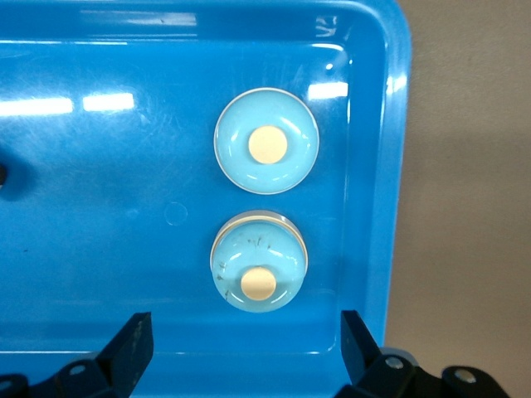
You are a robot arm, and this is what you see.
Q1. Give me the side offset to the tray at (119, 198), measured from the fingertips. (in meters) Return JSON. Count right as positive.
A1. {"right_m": -0.088}

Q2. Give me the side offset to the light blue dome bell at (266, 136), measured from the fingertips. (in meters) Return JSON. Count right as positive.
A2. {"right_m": 0.010}

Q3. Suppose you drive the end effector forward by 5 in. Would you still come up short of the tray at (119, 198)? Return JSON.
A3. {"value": false}

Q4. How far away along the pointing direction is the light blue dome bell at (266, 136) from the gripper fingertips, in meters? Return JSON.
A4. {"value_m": 0.010}

